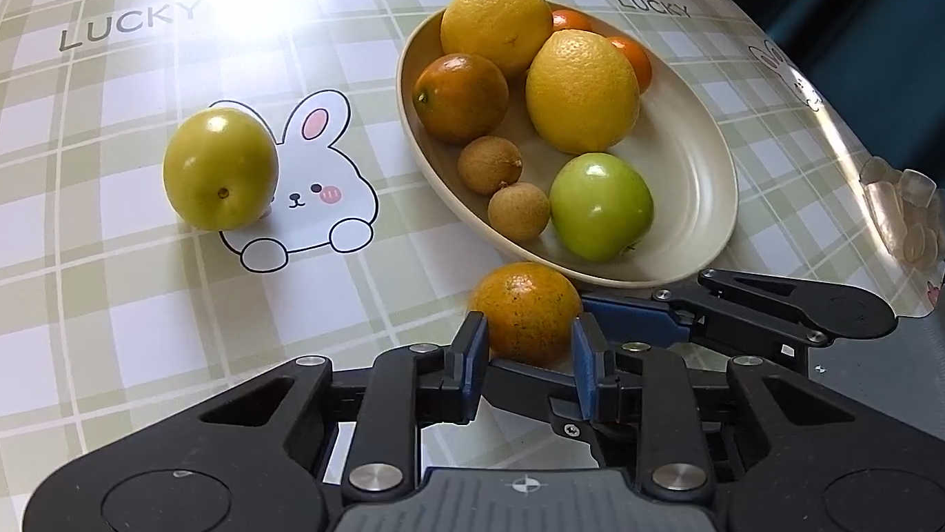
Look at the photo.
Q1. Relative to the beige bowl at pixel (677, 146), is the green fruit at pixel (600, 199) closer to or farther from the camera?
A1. closer

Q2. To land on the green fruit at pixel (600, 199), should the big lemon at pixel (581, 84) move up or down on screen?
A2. down

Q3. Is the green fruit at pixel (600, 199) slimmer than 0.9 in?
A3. no

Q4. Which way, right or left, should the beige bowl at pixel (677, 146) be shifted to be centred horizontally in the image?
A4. left

